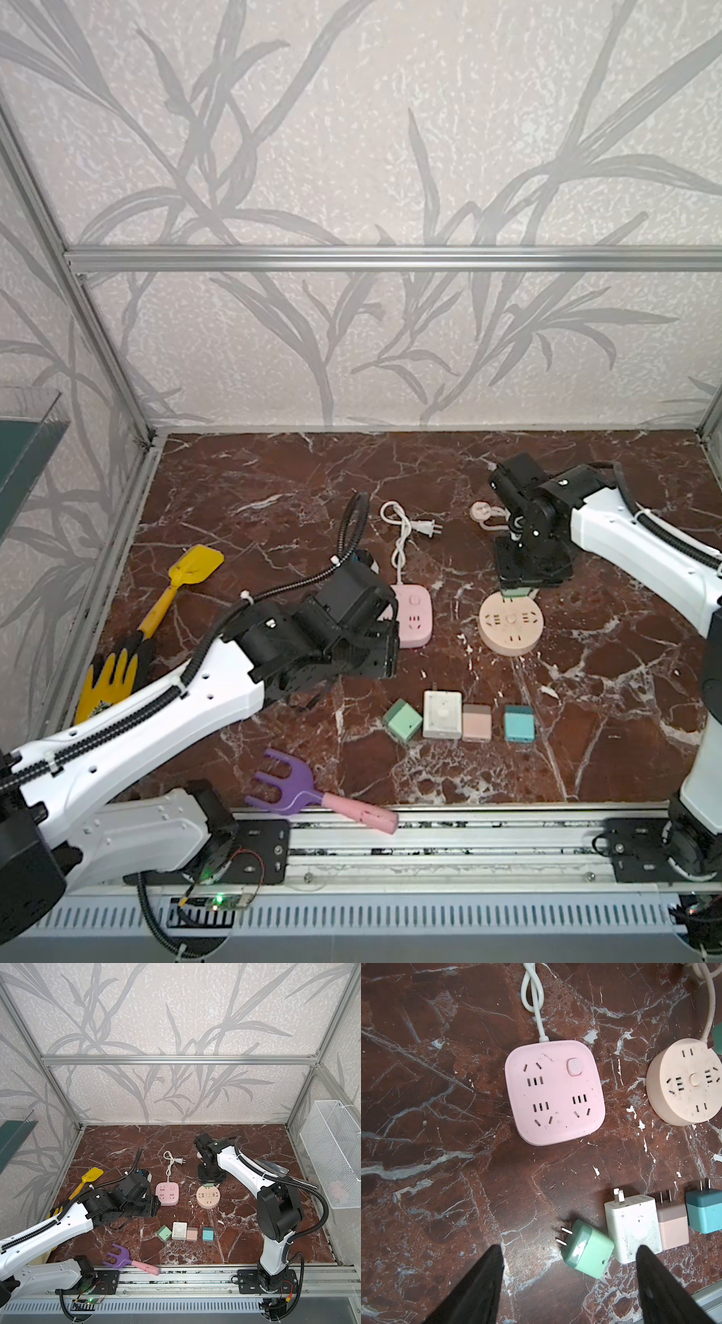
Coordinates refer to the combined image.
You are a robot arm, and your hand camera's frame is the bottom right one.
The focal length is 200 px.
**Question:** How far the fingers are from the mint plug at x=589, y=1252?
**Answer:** 133 millimeters

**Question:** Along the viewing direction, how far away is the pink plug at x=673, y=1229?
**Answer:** 239 millimeters

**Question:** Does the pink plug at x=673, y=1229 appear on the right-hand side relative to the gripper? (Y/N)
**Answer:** Y

